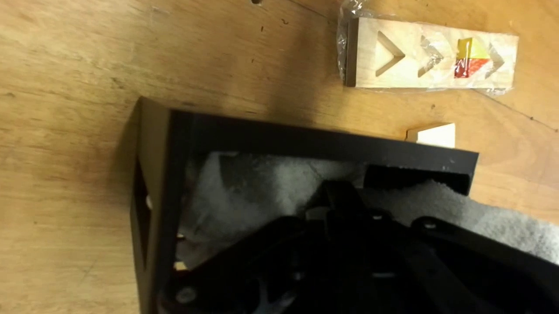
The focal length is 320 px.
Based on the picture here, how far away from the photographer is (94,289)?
0.209 meters

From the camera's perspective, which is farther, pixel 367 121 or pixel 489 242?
pixel 367 121

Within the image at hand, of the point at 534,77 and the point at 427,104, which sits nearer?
the point at 427,104

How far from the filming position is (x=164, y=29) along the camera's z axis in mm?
200

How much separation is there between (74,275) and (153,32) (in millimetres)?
161

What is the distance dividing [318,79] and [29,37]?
185 mm

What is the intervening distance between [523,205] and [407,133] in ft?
0.842

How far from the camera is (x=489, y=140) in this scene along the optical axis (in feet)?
1.218

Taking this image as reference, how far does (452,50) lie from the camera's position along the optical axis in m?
0.292

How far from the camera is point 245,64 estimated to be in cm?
22.6

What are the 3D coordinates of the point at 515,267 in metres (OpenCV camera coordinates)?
(0.070, 0.033, 0.096)

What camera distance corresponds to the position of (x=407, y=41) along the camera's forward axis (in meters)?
0.269

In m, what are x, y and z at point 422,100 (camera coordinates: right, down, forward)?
(0.137, -0.056, 0.311)

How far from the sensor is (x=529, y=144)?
41.1cm

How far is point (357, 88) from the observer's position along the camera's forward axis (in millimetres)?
265

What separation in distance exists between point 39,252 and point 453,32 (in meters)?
0.360

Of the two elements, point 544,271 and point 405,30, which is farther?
point 405,30

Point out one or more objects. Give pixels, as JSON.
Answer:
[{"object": "white towel", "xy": [288, 187]}]
